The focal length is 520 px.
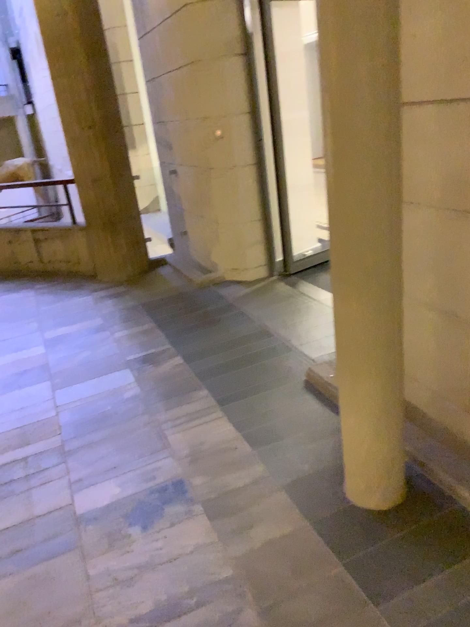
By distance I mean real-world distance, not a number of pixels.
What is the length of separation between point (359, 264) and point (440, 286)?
70cm

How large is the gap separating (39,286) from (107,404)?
2.52 m

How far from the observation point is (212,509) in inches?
77.1

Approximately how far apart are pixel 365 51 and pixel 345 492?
1.44 meters

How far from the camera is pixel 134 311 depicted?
4066mm

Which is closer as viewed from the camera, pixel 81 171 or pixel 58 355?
pixel 58 355

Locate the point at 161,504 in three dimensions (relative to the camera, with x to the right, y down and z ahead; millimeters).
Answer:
(-280, 766, 2018)

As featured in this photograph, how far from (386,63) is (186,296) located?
305cm

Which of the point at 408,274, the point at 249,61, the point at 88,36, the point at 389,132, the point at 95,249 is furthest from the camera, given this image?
the point at 95,249

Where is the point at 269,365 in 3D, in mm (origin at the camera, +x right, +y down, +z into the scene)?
(201, 331, 2957)

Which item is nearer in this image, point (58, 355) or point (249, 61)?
point (58, 355)

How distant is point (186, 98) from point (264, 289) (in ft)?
5.70

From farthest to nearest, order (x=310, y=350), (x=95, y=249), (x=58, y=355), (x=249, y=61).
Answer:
(x=95, y=249), (x=249, y=61), (x=58, y=355), (x=310, y=350)

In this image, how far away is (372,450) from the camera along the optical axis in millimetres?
1780

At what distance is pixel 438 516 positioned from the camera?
5.83ft

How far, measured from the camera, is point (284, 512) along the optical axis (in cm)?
190

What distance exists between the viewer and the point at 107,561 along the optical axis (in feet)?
5.88

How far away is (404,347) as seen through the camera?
2285 mm

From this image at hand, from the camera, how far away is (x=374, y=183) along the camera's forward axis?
1437mm

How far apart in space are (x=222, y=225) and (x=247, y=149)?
0.66 meters

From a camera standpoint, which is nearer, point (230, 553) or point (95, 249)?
point (230, 553)

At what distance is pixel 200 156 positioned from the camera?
4242 mm

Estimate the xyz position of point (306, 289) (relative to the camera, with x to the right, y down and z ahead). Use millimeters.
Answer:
(558, -136, 4035)
